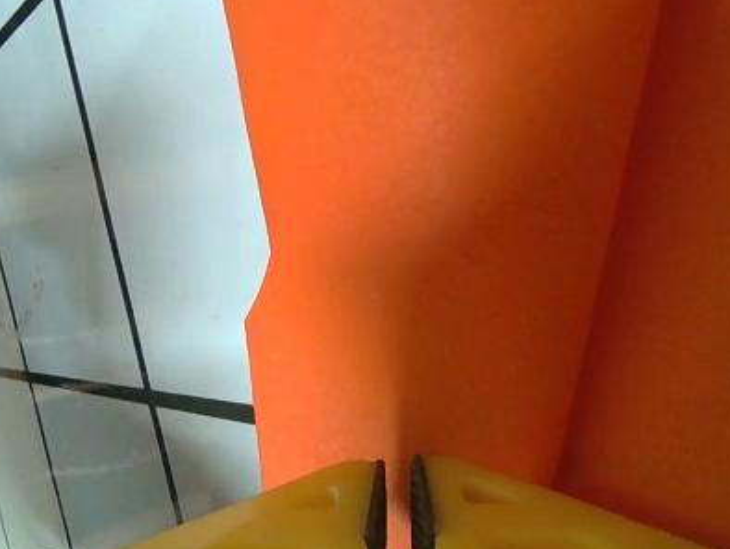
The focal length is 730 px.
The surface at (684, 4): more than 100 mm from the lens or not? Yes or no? No.
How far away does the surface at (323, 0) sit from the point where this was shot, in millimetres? About 92 mm.
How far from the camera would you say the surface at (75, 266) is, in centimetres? About 19.6 cm.
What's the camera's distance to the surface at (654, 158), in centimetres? About 6.8 cm.
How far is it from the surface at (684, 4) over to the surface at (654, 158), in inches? About 0.6 in.
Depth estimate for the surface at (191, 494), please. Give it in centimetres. About 17.2 cm.
